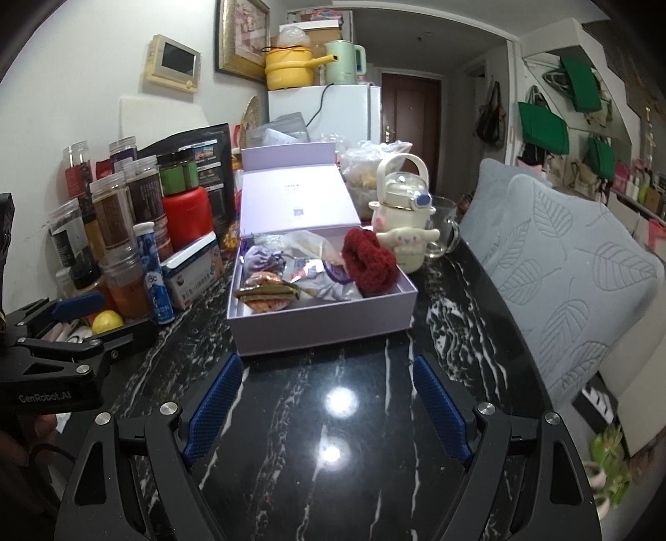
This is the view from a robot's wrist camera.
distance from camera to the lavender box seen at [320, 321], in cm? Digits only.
28.1
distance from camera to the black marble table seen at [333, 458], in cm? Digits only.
18.6
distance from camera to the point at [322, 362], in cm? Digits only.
28.1
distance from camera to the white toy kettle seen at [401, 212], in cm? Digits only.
36.2
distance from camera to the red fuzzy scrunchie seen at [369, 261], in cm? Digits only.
33.0
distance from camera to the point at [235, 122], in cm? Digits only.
84.4
